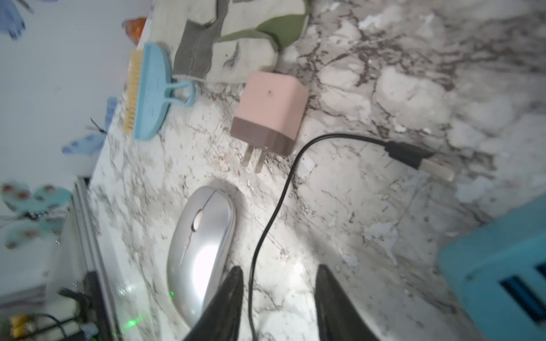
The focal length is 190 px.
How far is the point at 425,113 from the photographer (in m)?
0.096

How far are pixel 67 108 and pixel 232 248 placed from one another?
41.9 cm

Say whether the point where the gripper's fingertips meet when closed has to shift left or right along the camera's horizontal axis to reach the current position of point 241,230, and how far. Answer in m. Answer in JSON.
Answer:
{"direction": "left", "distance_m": 0.027}

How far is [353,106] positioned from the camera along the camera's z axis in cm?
11.6

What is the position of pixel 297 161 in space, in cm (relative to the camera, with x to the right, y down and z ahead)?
(1.6, -0.5, 13.2)

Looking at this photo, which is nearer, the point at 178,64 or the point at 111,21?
the point at 178,64

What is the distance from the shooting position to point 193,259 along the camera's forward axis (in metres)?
0.146

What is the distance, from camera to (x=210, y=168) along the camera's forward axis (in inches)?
7.14

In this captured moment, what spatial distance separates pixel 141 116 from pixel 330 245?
276mm

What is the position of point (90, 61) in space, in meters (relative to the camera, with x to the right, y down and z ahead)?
(-0.320, -0.175, 0.330)

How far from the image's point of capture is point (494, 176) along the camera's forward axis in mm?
81

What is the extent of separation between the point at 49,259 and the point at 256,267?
23.30 inches

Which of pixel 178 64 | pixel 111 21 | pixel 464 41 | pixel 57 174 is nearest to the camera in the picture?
pixel 464 41

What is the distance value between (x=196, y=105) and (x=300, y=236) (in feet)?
0.537

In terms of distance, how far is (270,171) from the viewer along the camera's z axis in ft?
0.473

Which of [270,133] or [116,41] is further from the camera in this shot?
[116,41]

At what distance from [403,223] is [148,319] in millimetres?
274

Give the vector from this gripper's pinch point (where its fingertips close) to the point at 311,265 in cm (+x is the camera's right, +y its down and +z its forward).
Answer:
(2.3, 0.6, 2.5)

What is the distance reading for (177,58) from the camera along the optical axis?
0.221 metres

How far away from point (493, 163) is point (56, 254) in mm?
691

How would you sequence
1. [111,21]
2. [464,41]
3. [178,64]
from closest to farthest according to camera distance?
[464,41], [178,64], [111,21]

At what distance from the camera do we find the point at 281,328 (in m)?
0.127

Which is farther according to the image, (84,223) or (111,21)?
(84,223)

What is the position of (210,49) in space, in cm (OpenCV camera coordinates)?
(-6.2, -11.0, 18.6)

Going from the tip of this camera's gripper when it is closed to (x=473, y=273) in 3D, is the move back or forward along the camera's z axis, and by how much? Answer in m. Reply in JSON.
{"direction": "back", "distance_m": 0.033}

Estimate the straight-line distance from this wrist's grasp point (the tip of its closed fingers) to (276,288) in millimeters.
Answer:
45

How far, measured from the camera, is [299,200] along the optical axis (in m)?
0.129
